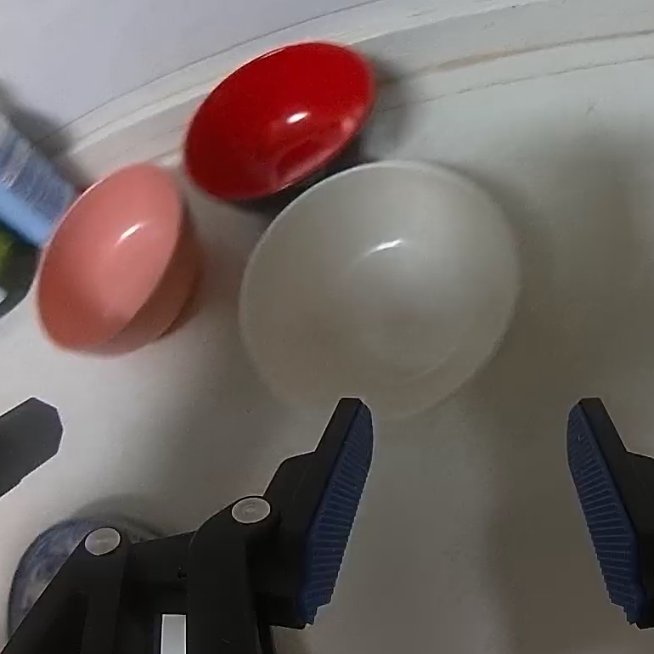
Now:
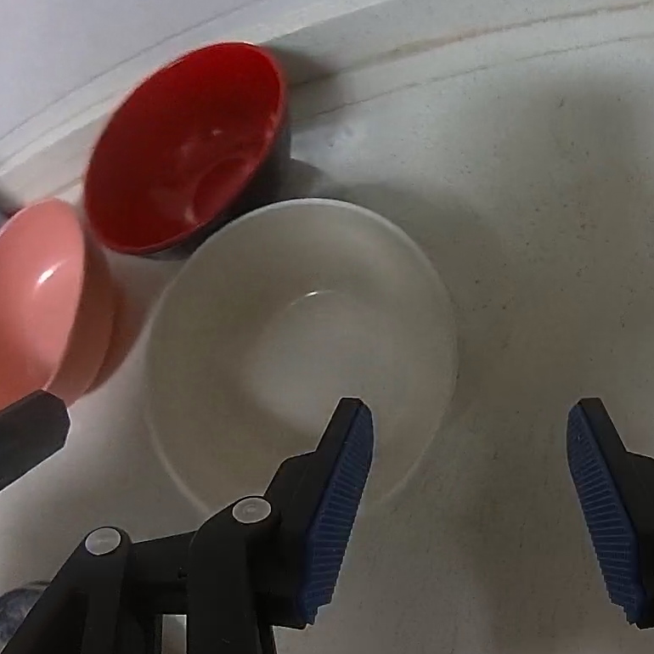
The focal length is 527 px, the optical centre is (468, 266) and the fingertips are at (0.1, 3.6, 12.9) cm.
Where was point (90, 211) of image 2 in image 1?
[188, 172]
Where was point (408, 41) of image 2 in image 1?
[465, 54]
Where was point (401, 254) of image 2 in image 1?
[473, 205]
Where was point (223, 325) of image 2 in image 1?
[311, 268]
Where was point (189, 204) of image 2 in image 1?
[275, 174]
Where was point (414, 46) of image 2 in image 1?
[469, 58]
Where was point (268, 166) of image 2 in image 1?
[351, 146]
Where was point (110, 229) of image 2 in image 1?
[213, 184]
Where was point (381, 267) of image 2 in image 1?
[451, 222]
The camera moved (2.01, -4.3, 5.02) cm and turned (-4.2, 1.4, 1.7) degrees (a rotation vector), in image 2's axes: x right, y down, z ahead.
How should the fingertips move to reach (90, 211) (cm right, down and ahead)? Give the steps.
Same point in image 1: (188, 172)
Lens distortion: too large to triangulate
Depth by eye: about 20.8 cm
Right of the camera: about -18.5 cm
Down from the camera: about -2.7 cm
From the fingertips = (right, down, depth) - fingertips = (-18.5, -2.7, 20.8) - (0.1, 3.6, 12.9) = (-18.6, -6.3, 7.9) cm
Between the fingers? no
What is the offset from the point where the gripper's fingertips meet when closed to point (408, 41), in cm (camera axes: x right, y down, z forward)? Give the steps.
Same point in image 1: (465, 54)
Lens distortion: too large to triangulate
Depth by eye: about 29.1 cm
Right of the camera: about -3.6 cm
Down from the camera: about -13.4 cm
From the fingertips = (right, down, depth) - fingertips = (-3.6, -13.4, 29.1) - (0.1, 3.6, 12.9) = (-3.7, -17.0, 16.2) cm
Between the fingers? no
